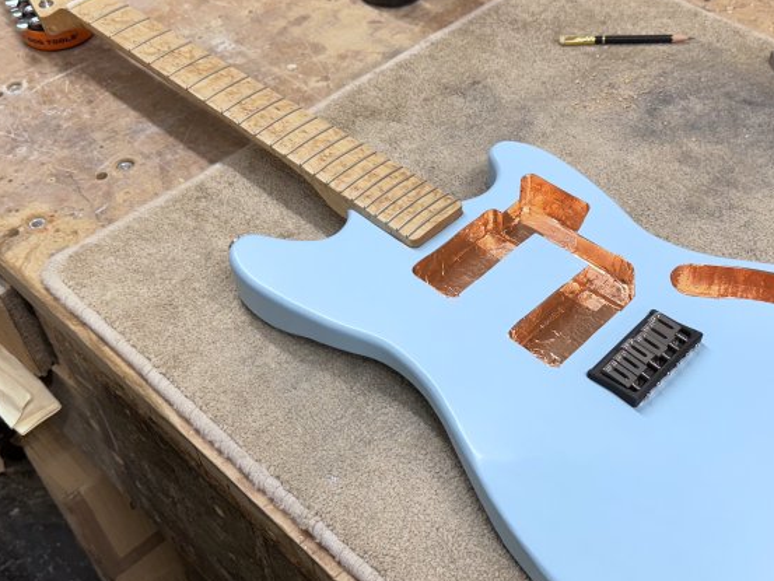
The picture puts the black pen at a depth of 4.5 feet.
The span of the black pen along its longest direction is 0.5 feet.
